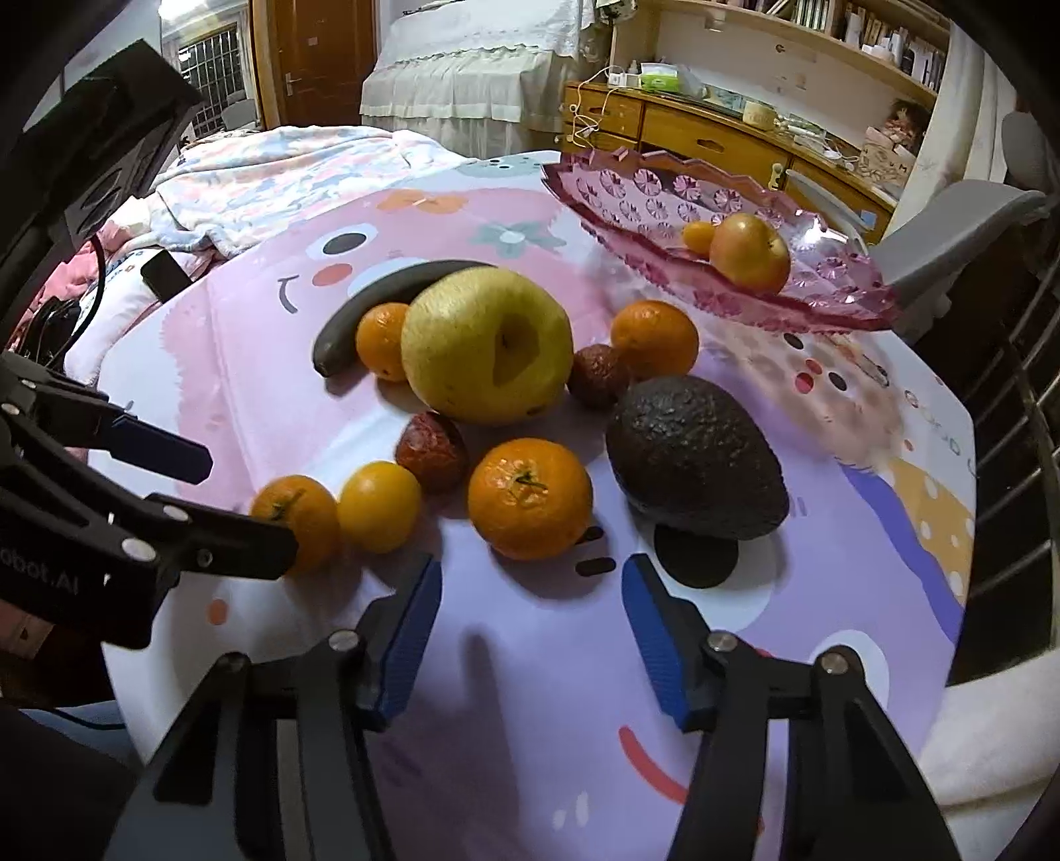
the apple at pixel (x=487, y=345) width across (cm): 7
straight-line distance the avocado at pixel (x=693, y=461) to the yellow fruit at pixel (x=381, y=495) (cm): 11
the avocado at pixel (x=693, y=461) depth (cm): 13
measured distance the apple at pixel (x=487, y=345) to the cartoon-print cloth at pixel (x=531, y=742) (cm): 14
